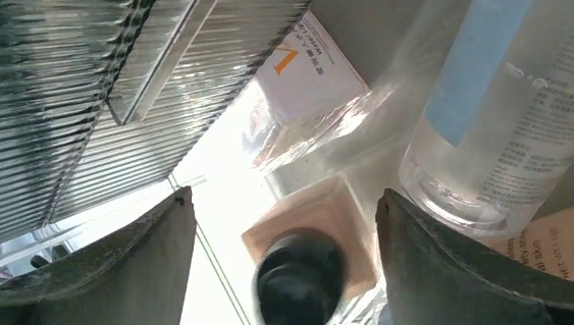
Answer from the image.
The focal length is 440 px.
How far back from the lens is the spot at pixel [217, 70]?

approx. 12.0 cm

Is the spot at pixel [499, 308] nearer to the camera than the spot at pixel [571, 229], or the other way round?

the spot at pixel [499, 308]

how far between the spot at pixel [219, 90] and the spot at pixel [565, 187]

approx. 11.3 cm

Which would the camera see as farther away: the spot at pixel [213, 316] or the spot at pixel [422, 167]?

the spot at pixel [213, 316]

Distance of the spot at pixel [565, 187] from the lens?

approx. 13.8 cm

